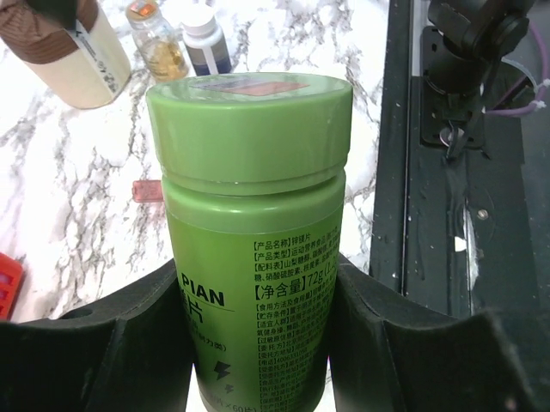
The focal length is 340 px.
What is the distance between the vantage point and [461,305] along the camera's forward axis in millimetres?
321

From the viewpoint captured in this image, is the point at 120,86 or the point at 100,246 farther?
the point at 120,86

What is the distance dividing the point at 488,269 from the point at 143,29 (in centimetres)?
46.5

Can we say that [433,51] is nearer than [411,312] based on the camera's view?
No

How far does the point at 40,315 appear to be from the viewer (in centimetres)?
34.5

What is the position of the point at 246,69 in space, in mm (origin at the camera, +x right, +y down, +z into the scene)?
(-43, -196, 466)

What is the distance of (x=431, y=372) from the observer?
4.8 cm

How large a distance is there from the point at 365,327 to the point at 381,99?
413mm

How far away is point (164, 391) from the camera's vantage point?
0.093 metres

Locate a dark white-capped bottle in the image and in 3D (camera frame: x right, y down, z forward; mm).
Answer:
(204, 39), at (-87, -205, 400)

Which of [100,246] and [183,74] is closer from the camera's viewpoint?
[100,246]

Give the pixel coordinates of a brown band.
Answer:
(64, 47)

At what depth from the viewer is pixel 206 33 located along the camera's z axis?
395 mm

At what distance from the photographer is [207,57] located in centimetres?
41.7

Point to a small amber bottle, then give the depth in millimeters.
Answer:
(156, 39), 413 millimeters

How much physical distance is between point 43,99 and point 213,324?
528 mm

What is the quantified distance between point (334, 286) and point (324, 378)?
0.038 meters

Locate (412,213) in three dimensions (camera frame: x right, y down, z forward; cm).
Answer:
(14.8, 0.4, 36.7)

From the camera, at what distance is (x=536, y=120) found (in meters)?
0.398

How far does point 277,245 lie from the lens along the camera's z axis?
0.076 meters
